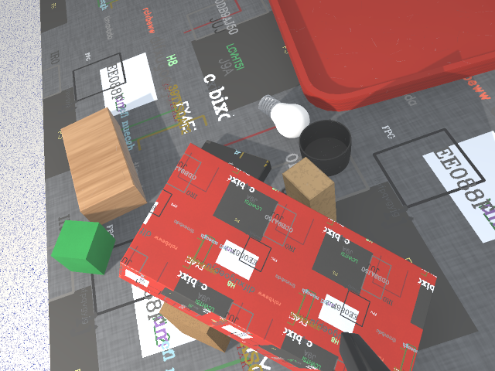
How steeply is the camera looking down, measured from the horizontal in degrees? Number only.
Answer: 56
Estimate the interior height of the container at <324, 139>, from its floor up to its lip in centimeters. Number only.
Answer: 2
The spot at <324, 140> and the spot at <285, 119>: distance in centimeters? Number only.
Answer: 4
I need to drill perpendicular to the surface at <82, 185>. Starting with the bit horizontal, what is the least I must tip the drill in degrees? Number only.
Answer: 90
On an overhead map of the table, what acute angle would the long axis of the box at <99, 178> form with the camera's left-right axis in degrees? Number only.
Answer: 66
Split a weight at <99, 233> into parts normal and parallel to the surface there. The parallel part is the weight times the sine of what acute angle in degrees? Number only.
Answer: 89
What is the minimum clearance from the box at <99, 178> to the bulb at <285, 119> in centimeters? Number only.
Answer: 13
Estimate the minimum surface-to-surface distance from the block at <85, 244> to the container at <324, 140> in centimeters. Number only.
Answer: 18
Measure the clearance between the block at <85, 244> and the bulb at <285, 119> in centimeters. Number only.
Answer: 17
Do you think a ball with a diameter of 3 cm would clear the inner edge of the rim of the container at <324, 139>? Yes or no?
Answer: Yes.
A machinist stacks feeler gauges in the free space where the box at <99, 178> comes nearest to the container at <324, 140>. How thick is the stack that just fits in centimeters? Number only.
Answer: 14
